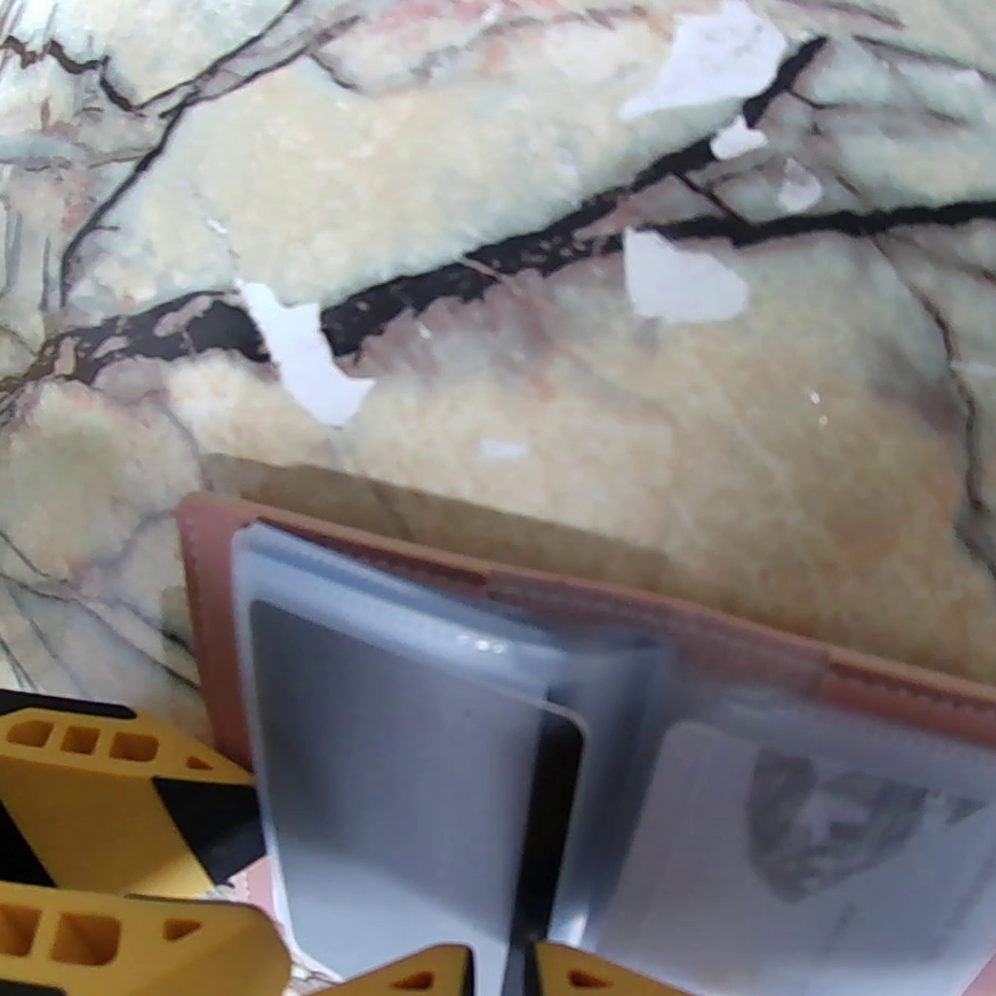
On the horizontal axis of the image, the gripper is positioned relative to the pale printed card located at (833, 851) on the left.
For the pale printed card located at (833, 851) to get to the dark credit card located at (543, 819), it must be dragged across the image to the left.
